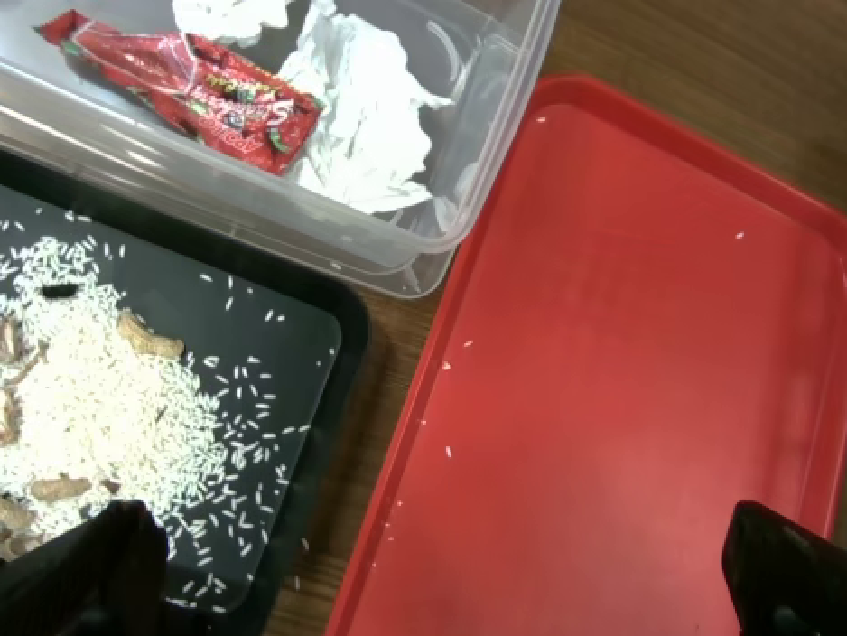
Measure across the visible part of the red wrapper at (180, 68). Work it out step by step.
True span ≈ 4.4 cm
Opposite edges: (157, 110), (199, 36)
Span in pixels = √((199 - 157)² + (110 - 36)²) = 85 px
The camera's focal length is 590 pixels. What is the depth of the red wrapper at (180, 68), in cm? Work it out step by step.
Distance = focal length × true span / span in pixels = 590 × 4.4 / 85 = 30.5 cm
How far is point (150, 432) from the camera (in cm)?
29.1
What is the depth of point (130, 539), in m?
0.087
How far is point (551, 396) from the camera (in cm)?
35.5
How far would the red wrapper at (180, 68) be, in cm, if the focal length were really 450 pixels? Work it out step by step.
Distance = focal length × true span / span in pixels = 450 × 4.4 / 85 = 23.3 cm
